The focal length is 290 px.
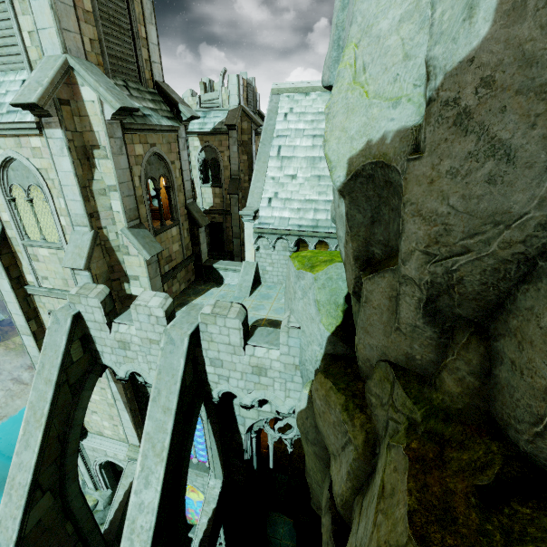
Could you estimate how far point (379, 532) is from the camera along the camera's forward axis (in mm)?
3439

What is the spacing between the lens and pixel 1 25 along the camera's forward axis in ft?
27.7

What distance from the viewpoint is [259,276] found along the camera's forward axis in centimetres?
1481

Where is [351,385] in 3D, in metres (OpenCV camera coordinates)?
(1.53, 2.19, 5.74)

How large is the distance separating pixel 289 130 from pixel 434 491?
50.3ft

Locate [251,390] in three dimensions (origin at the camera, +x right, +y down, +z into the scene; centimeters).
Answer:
(-71, 369, 915)

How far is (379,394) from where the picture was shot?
194 inches

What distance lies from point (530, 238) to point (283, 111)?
15.2 metres

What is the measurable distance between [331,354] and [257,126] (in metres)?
19.6

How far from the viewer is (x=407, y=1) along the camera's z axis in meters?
3.88

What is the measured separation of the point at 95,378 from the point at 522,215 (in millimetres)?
12490

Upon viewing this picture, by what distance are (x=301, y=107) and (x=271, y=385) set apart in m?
13.9

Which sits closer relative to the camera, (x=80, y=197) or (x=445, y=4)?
(x=445, y=4)

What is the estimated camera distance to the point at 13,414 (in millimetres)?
40904

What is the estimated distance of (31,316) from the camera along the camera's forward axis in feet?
39.8

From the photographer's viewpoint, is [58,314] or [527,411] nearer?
[527,411]

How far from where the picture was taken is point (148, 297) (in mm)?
8949

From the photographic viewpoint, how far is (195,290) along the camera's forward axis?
14.3 meters

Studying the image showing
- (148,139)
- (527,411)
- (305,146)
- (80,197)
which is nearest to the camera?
(527,411)

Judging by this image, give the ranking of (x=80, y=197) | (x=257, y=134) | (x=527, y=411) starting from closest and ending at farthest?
(x=527, y=411), (x=80, y=197), (x=257, y=134)

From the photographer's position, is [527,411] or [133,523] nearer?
[527,411]

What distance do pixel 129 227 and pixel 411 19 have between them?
380 inches

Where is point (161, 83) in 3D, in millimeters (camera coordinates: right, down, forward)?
(-4718, -7993, 12063)
